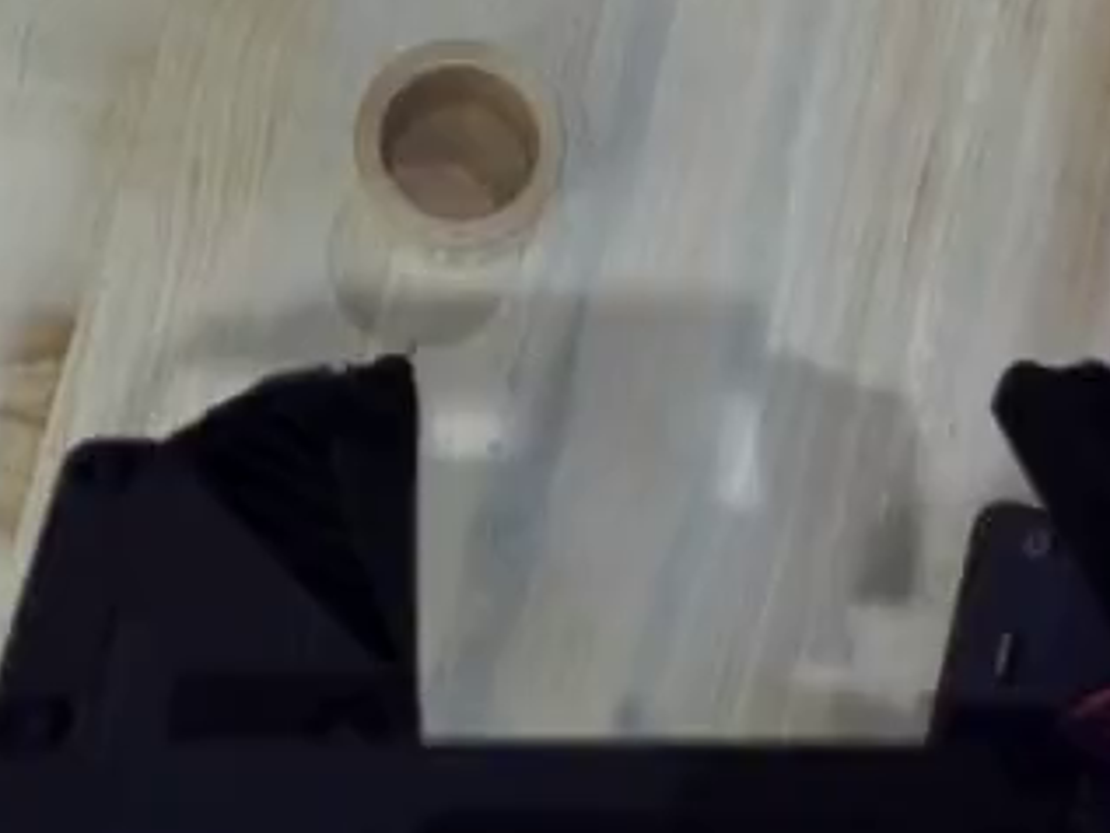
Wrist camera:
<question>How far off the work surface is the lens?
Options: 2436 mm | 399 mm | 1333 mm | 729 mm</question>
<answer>399 mm</answer>
